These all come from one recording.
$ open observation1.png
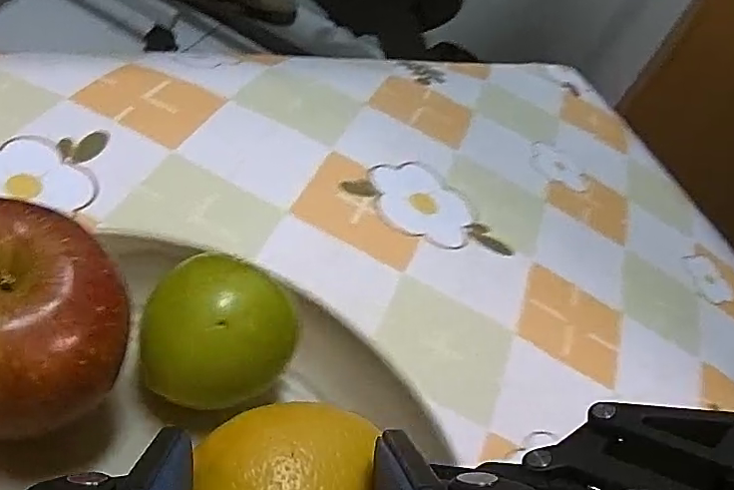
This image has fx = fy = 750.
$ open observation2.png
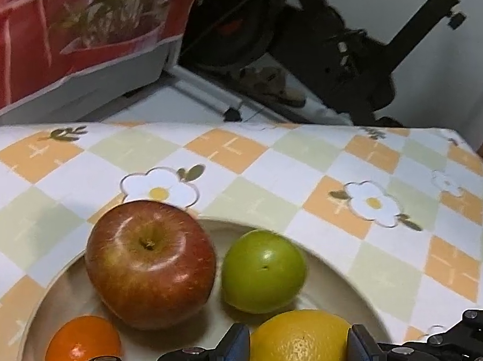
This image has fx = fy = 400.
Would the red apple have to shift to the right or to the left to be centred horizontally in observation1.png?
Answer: right
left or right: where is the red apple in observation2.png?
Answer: left
